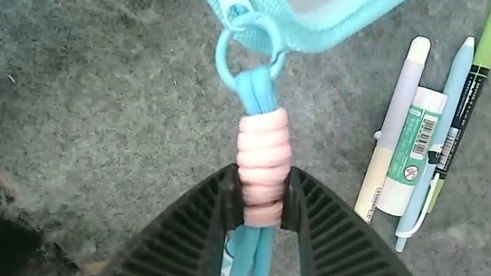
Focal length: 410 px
1. I'd like to know the width of the glue stick seen at <427, 107>. Answer in cm.
1.8 centimeters
2. Whats the length of the glue stick seen at <427, 107>
Answer in cm.
8.1 centimeters.
3. Can you estimate how far the light-blue pen seen at <411, 221> is from the white pen seen at <370, 192>, in cm?
Best guess: 3.6 centimeters.
